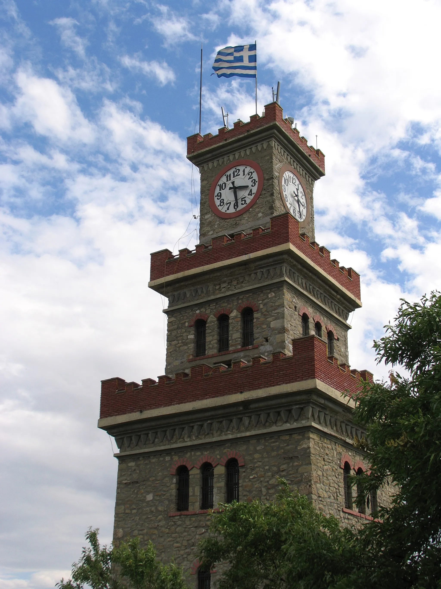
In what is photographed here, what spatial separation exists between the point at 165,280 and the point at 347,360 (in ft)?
23.3

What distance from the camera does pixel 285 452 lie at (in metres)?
18.8

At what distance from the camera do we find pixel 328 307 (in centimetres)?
2489

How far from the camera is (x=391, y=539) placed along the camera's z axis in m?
13.0

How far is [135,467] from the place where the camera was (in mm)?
21391

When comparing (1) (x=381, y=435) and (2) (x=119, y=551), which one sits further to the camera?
(2) (x=119, y=551)

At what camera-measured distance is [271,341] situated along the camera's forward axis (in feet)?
71.4

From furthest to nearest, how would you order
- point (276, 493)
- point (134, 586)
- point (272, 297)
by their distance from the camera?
point (272, 297) → point (276, 493) → point (134, 586)

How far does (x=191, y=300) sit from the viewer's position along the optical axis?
24234mm

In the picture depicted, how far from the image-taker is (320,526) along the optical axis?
50.4 ft

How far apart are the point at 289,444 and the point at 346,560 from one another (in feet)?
19.4

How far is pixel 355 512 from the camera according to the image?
19922 mm

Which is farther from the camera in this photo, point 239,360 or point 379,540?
point 239,360

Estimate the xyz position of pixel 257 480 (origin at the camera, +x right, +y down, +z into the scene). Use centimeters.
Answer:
(99, 492, 1892)

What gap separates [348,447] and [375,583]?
798cm

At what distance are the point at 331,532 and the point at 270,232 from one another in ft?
36.4

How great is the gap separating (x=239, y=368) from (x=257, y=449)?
2301mm

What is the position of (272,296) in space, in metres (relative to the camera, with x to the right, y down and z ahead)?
(1.65, 0.07, 22.52)

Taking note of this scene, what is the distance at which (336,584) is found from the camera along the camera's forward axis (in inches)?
477

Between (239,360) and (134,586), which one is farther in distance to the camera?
(239,360)

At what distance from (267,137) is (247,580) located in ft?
54.5

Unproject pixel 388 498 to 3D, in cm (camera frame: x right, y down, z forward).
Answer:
(526, 639, 2230)

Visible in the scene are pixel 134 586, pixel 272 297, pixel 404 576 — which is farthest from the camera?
pixel 272 297
